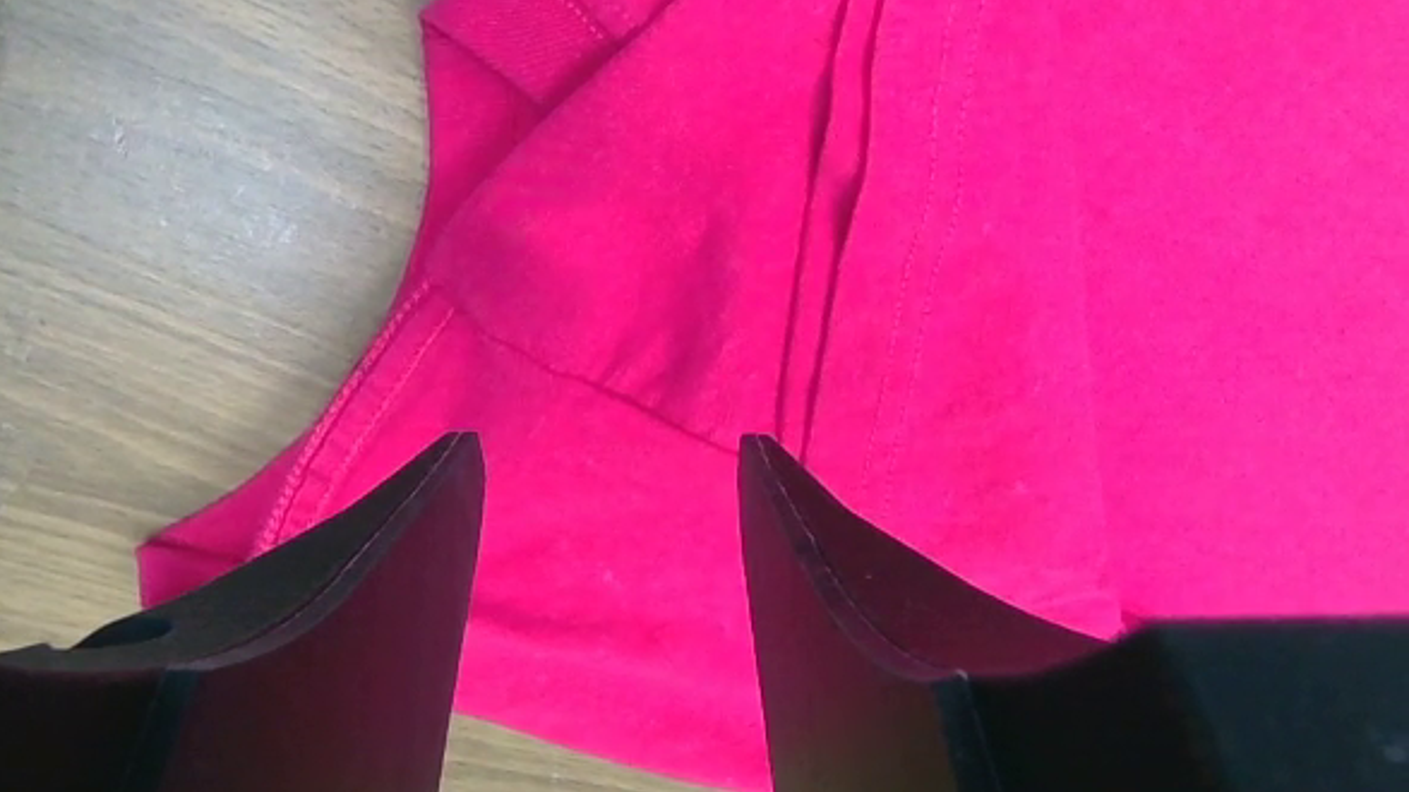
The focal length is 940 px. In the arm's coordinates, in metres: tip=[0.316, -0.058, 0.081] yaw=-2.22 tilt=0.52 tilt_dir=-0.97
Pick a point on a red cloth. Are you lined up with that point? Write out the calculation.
Red cloth: at (920, 116)
Where the gripper would land: (567, 316)
Gap right in the picture ≈ 0.078 m
Gap up in the picture ≈ 0.041 m
Picture right, in the arm's axes = (cos(yaw), sin(yaw)) = (cos(-2.22), sin(-2.22)) = (-0.605, -0.797)
Picture up, in the arm's axes = (-sin(yaw), cos(yaw)) = (0.797, -0.605)
Move = gap right * picture right + gap up * picture up = 0.078 * (-0.605, -0.797) + 0.041 * (0.797, -0.605) = (-0.015, -0.087) m
New position = tip + move = (0.316, -0.058) + (-0.015, -0.087) = (0.301, -0.145) m
Length of the move = sqrt((-0.015)^2 + (-0.087)^2) = 0.088 m
Lined up (within 0.02 m)? 0.088 >= 0.02, so no
